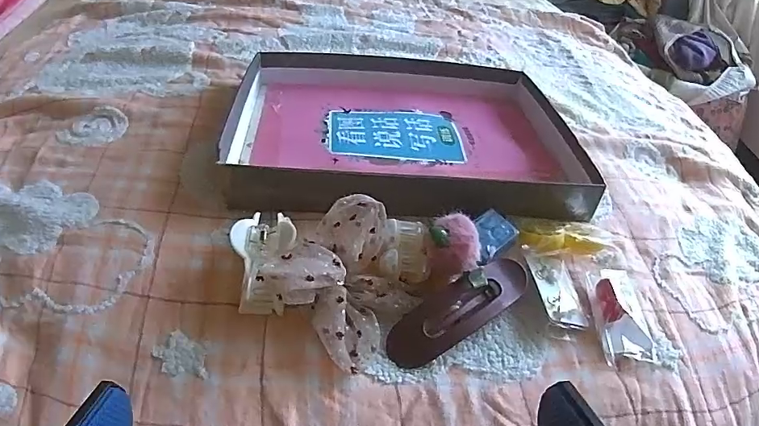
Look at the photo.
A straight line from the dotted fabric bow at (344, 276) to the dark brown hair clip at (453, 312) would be 3 inches long.
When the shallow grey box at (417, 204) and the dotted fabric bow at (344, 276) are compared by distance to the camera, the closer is the dotted fabric bow.
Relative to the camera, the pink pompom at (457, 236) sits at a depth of 12 inches.
